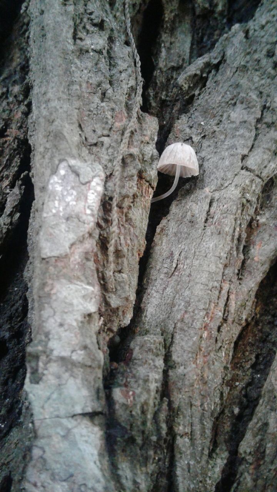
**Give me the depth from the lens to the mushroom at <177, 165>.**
The camera sees the mushroom at <177, 165> at a depth of 10.8 centimetres.

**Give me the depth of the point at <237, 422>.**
The camera sees the point at <237, 422> at a depth of 9.7 centimetres.

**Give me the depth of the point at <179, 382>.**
The camera sees the point at <179, 382> at a depth of 9.2 centimetres.

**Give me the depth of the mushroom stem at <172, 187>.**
The camera sees the mushroom stem at <172, 187> at a depth of 11.3 centimetres.

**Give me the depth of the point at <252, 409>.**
The camera sees the point at <252, 409> at a depth of 9.8 centimetres.

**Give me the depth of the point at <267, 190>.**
The camera sees the point at <267, 190> at a depth of 11.2 centimetres.

